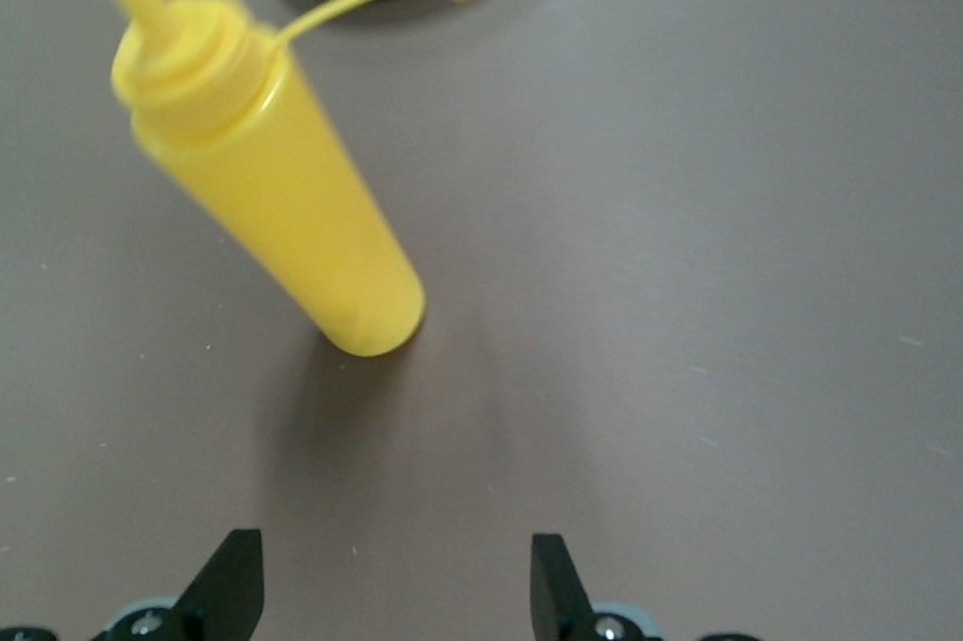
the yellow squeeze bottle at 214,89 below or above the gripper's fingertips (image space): above
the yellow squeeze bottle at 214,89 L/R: left
